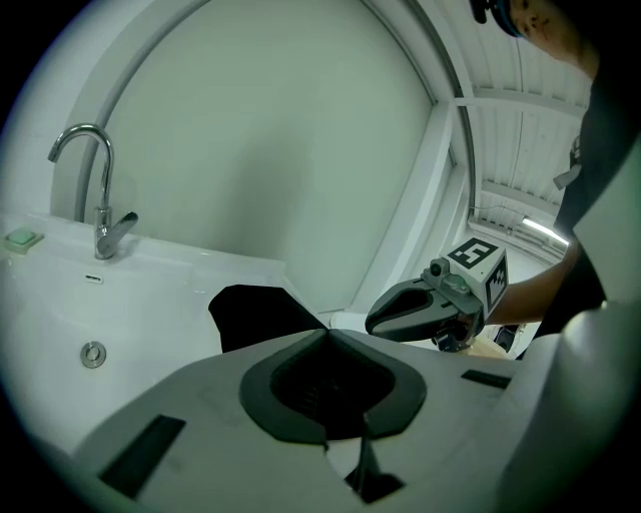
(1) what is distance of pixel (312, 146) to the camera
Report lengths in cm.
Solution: 53 cm
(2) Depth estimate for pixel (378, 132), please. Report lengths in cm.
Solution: 67 cm
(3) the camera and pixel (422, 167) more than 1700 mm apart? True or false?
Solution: false
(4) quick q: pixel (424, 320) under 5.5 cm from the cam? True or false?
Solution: false
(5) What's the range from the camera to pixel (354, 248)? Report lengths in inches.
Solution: 36 in
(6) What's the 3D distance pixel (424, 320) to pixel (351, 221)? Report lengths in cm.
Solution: 73 cm
